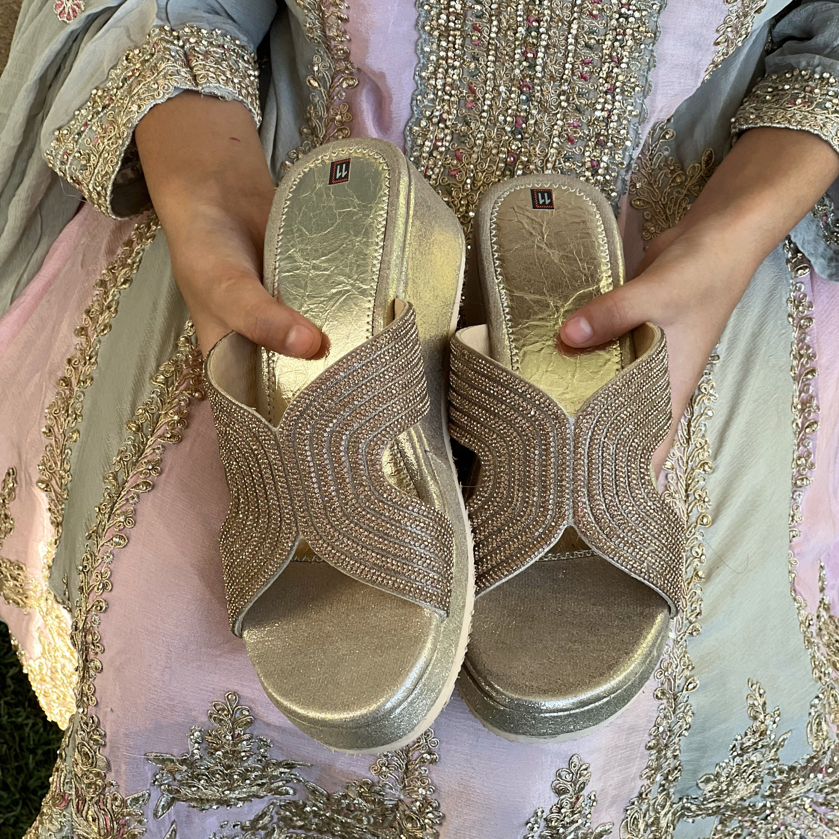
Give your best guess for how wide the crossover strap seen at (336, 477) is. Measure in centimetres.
8 cm.
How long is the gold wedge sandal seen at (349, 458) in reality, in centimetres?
20 cm.
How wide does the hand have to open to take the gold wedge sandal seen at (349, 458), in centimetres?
8 cm.
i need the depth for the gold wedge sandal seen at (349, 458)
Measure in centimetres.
43 cm.
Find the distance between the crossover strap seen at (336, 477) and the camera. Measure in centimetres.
43 cm.
